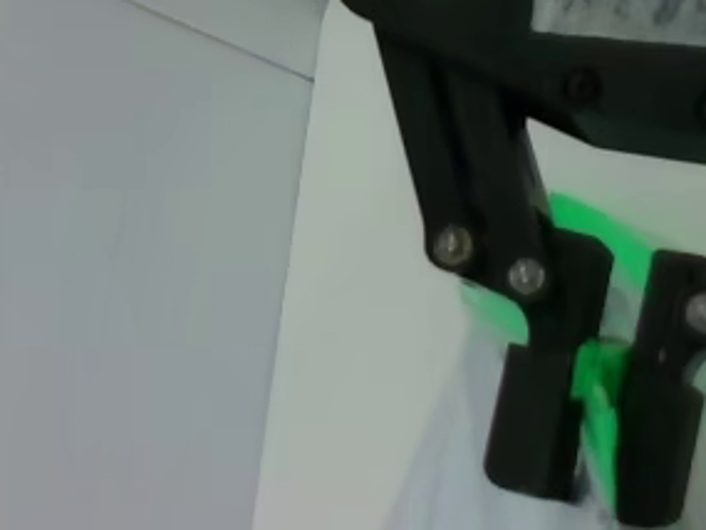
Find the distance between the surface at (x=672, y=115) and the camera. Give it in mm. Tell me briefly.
From where the picture was taken, the surface at (x=672, y=115) is about 177mm away.

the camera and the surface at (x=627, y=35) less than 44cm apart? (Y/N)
Y

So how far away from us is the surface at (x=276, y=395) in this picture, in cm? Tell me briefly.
Along the camera's viewing axis, the surface at (x=276, y=395) is 68.5cm out.

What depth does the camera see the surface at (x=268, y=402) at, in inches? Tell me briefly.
In camera coordinates, the surface at (x=268, y=402) has a depth of 27.2in.

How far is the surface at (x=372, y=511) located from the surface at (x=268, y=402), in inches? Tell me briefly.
The actual distance between the surface at (x=372, y=511) and the surface at (x=268, y=402) is close to 6.9in.

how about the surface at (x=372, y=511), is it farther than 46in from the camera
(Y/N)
N

